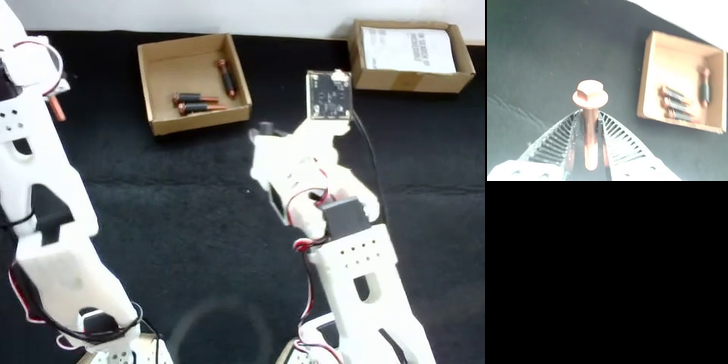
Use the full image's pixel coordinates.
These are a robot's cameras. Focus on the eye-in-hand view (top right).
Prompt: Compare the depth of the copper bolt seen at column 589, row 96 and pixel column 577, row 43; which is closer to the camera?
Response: The copper bolt seen at column 589, row 96.

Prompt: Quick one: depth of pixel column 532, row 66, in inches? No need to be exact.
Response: The camera is 12 in from pixel column 532, row 66.

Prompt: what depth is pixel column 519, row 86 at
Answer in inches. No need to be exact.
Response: Around 11 in.

